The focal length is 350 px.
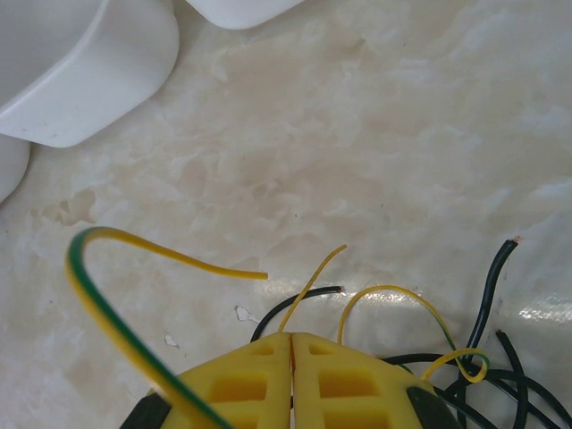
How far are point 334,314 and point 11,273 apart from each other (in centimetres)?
26.7

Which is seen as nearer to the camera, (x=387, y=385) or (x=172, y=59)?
(x=387, y=385)

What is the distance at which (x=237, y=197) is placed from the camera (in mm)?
201

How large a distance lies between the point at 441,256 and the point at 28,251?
0.297 metres

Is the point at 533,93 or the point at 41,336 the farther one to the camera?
the point at 41,336

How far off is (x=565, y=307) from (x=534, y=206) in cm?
4.0

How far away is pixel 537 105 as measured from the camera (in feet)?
0.481

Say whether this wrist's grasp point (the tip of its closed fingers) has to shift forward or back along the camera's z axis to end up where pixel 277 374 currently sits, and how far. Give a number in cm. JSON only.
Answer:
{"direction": "back", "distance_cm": 2.5}

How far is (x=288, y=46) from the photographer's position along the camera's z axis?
0.671 feet

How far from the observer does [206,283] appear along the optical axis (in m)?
0.200

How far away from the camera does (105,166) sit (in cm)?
25.2

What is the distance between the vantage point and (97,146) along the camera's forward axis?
0.259 meters

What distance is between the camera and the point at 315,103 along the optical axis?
0.191 meters

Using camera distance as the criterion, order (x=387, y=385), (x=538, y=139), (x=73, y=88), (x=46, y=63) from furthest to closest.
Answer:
(x=46, y=63), (x=73, y=88), (x=538, y=139), (x=387, y=385)

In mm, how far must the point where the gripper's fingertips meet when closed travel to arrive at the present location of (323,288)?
79

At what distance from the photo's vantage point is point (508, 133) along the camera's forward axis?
14.9 cm

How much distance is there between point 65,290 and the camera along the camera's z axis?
248 millimetres

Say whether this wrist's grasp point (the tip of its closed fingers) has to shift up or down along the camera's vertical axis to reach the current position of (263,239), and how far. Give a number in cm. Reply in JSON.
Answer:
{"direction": "up", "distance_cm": 2.4}

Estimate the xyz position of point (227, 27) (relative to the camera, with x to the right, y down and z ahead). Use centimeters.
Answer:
(-3.5, -11.5, 21.0)

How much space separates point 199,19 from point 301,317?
207 mm

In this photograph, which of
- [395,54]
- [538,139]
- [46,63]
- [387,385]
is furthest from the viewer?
[46,63]

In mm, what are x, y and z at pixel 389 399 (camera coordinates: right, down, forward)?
(18, 31, 60)

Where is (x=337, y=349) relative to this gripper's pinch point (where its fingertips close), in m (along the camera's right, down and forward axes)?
(0.011, -0.006, -0.013)

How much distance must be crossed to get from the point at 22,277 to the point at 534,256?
1.092ft

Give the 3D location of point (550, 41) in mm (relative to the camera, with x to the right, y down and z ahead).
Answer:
(113, -75, 149)

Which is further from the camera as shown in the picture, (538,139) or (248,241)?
(248,241)

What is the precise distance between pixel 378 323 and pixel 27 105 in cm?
22.4
